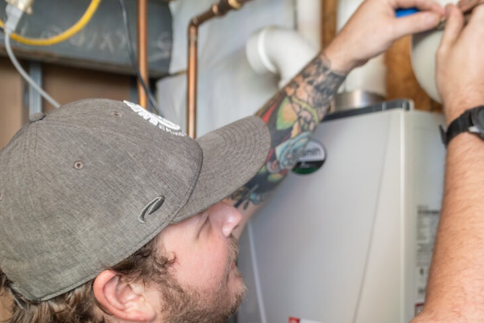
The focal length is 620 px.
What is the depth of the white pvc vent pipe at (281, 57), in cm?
143.9
